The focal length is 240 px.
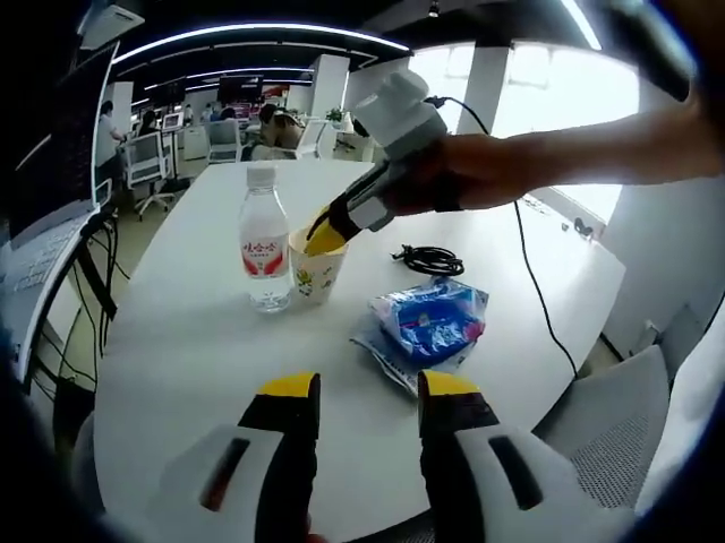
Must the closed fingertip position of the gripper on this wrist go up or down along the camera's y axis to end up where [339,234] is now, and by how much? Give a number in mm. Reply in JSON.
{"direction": "up", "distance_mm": 84}

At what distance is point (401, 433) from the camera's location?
186mm

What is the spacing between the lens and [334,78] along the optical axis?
444.2cm

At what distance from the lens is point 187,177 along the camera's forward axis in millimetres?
2771

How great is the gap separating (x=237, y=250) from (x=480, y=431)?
417 mm

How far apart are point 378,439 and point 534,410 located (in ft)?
0.660

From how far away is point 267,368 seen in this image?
21.8cm

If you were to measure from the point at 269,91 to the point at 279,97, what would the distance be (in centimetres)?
36.6

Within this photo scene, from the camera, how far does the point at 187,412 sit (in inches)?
5.85

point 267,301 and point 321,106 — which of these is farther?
point 321,106

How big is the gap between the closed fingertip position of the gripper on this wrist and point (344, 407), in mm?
114

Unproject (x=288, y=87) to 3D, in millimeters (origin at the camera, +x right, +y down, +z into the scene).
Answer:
(-2083, -4652, 4527)

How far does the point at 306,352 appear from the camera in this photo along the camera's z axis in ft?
0.804

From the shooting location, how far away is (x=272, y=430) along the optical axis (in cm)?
6.0

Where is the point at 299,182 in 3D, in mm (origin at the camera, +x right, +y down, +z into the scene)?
(-223, -277, 701)

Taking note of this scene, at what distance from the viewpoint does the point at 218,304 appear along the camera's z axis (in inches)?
10.52

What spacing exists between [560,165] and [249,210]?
29.2cm

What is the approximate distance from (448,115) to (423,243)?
12.052 feet

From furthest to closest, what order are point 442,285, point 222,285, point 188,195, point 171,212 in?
1. point 188,195
2. point 171,212
3. point 442,285
4. point 222,285

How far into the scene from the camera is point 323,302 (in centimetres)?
30.9

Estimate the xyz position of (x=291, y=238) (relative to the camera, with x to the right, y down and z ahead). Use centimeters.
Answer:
(-9.4, -3.8, 27.6)

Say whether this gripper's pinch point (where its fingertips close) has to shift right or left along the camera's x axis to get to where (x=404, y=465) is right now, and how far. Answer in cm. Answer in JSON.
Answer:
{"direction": "right", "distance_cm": 3.4}

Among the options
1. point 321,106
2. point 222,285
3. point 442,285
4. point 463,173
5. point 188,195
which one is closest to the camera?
point 463,173

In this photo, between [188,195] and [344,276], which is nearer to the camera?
[344,276]

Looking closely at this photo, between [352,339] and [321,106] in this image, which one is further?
[321,106]

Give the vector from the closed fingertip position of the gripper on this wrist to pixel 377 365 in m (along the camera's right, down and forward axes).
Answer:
(0.011, 0.055, 0.123)

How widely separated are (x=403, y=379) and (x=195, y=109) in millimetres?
4671
